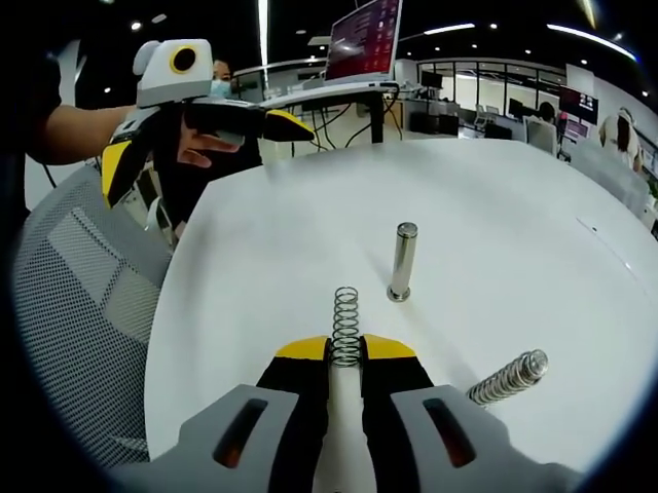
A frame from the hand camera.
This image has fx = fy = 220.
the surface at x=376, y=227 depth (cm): 21.3
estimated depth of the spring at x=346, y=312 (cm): 13.9
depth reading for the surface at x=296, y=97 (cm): 28.5
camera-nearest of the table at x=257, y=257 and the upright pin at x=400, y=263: upright pin
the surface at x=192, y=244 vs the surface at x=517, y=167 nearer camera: surface at x=192, y=244
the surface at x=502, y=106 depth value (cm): 345.2
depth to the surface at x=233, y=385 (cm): 9.8
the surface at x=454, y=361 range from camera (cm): 10.0
